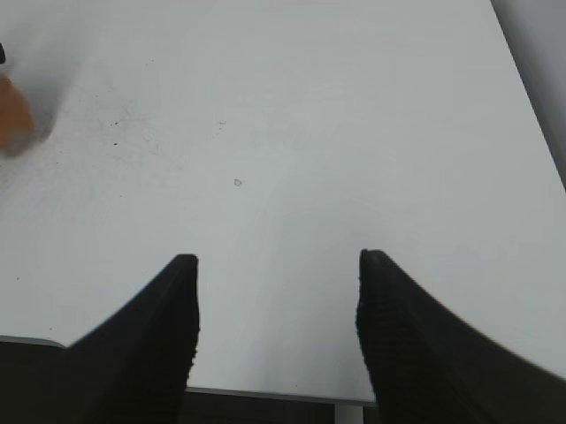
Work out how far left or right the bottle seen at (13, 116) is from the claw. Tell me briefly.

Just about 9.6 inches left.

What's the distance from my viewpoint to the bottle seen at (13, 116)? Tell me briefly.

Estimated at 16.1 inches.

